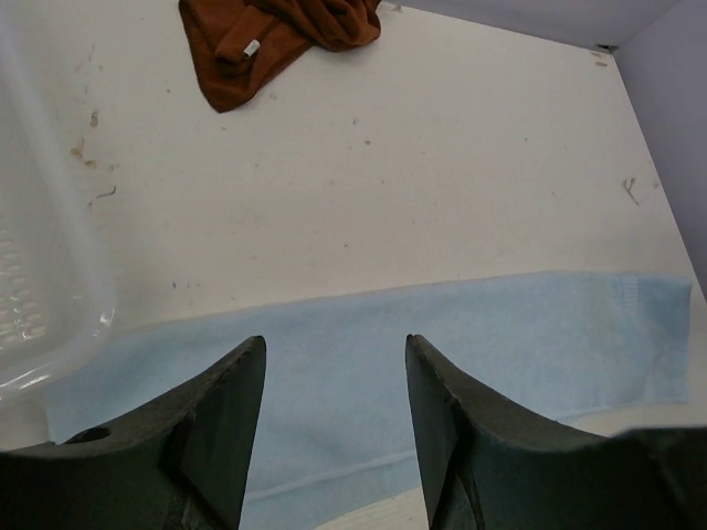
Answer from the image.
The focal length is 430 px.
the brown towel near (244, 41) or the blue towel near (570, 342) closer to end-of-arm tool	The brown towel.
